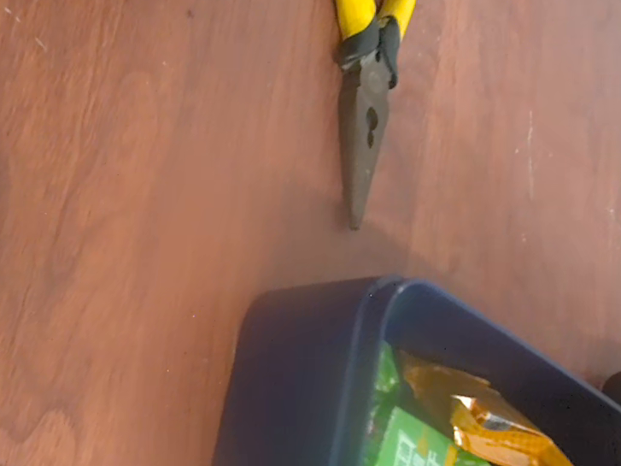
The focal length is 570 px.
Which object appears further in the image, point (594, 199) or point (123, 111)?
point (594, 199)

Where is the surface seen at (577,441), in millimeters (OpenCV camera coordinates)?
(121, 94, 309)

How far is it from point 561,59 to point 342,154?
0.256m

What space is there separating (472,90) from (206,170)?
20.5 cm

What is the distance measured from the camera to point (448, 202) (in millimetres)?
337

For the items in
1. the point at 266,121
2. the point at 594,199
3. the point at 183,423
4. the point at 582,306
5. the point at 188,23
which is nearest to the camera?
the point at 183,423

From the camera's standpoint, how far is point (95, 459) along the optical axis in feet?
0.544

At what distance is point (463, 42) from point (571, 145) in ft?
0.444

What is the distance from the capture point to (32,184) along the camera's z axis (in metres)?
0.165

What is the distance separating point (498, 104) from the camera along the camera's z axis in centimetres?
39.3

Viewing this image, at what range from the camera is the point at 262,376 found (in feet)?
0.664

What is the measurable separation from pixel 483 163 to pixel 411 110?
70mm

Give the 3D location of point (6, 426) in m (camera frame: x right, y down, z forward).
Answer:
(-0.087, 0.053, 0.147)

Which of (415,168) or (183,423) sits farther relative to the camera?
(415,168)

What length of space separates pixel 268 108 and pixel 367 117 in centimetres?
5.6

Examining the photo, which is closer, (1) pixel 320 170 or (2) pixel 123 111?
(2) pixel 123 111

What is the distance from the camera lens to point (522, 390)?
0.943ft

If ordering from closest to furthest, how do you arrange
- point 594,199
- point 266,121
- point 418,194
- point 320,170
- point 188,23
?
point 188,23, point 266,121, point 320,170, point 418,194, point 594,199

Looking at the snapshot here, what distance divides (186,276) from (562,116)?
1.103 feet

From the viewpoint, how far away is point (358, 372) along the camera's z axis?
0.609 feet

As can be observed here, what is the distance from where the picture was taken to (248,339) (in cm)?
21.4

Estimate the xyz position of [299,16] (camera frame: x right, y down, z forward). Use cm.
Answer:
(-0.8, -8.7, 26.8)

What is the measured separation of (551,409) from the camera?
30.0 cm
